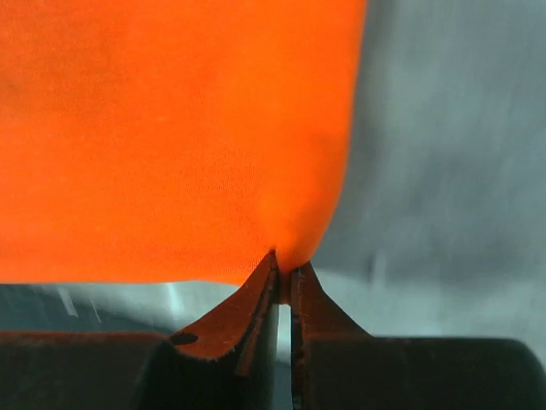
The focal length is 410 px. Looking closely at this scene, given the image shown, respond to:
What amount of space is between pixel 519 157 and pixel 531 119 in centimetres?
1.2

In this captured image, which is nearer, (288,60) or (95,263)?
(288,60)

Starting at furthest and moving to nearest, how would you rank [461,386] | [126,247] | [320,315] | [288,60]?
[126,247] > [288,60] > [320,315] > [461,386]

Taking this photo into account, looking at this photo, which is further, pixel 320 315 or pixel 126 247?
pixel 126 247

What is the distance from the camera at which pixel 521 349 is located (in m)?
0.032

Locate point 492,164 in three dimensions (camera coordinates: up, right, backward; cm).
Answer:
(1.2, 6.6, -11.7)

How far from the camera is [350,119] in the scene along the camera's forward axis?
4.59 inches

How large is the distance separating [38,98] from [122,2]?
43 mm

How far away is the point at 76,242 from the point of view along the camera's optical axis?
0.159 meters

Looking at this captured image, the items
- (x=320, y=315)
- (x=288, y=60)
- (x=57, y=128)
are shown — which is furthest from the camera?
(x=57, y=128)

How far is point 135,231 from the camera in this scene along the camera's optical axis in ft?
0.495

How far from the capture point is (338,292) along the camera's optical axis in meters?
0.164

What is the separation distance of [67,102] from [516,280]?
163 millimetres

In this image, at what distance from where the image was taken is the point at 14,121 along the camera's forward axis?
132mm

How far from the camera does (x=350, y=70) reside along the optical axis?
4.22 inches

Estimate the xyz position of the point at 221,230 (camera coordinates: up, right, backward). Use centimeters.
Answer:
(-0.9, -1.8, -14.5)

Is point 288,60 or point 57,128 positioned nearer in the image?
point 288,60

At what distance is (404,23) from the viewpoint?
9.9cm

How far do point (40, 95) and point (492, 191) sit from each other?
14.1 centimetres

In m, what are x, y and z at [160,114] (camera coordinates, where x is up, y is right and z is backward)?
(0.027, -0.033, -0.124)

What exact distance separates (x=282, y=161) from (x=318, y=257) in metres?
0.046

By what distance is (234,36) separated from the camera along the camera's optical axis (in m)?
0.106

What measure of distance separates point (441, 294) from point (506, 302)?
25mm
